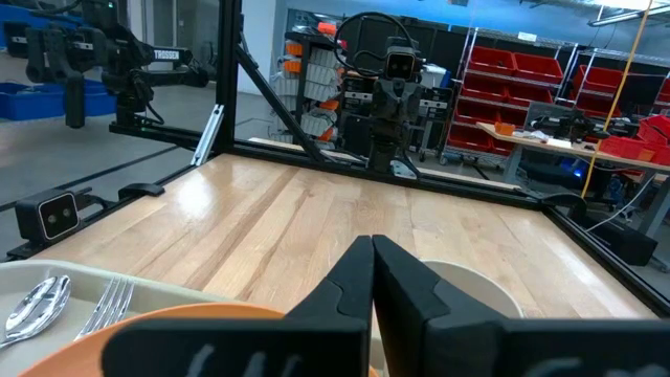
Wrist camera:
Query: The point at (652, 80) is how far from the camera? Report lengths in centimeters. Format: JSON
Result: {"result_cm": 303.2}
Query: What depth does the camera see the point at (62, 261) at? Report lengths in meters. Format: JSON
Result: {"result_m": 0.314}
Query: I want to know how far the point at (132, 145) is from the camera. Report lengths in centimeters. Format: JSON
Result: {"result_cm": 336.3}
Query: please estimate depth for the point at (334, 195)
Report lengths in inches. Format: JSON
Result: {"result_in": 24.5}
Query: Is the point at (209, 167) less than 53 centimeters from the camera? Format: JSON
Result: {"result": false}
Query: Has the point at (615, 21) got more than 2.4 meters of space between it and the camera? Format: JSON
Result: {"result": true}
